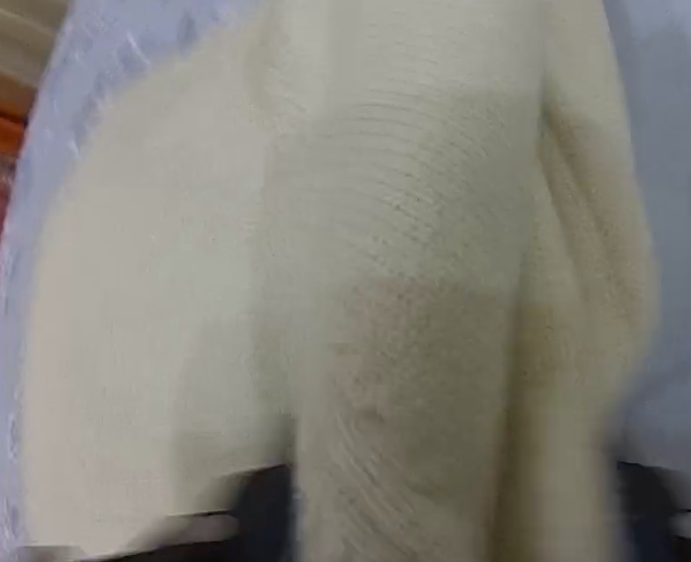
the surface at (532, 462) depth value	0.10 metres.
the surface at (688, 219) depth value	0.12 metres.
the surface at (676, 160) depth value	0.12 metres.
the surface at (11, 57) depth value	1.25 metres.
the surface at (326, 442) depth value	0.09 metres.
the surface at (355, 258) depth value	0.10 metres.
